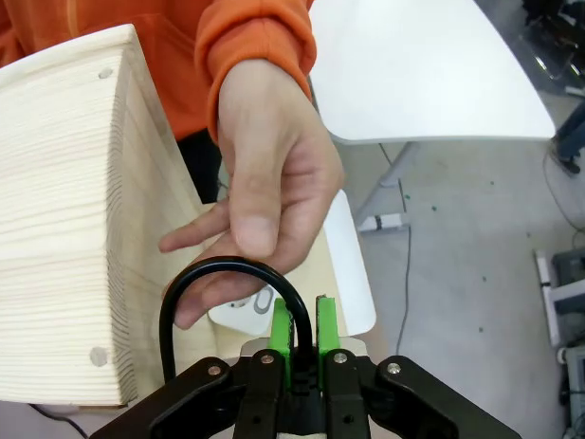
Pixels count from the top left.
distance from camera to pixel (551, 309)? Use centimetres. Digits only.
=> 138
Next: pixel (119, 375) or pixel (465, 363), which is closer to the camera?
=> pixel (119, 375)
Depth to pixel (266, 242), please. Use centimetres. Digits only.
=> 13
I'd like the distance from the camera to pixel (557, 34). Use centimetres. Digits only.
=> 215
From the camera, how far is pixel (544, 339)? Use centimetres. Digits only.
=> 136
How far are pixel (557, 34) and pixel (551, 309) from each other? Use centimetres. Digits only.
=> 255
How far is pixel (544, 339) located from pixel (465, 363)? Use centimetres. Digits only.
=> 53
